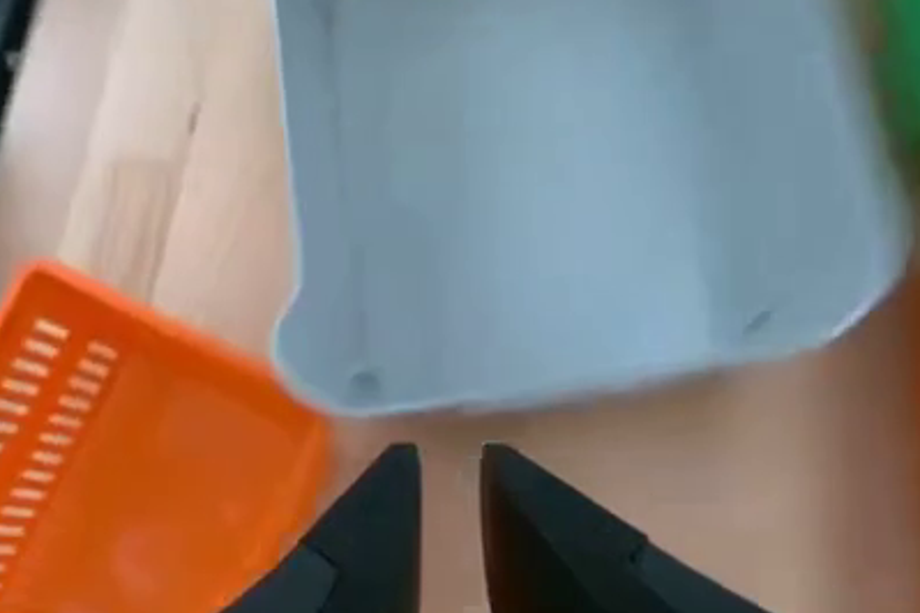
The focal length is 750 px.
In order to align with the grey basket near (577, 150), should the arm translate left or right?
right
To point my fingers straight at the grey basket near (577, 150), up or down in my image?
up
What distance separates the grey basket near (577, 150) from the camera? A rough figure will do.
25 centimetres
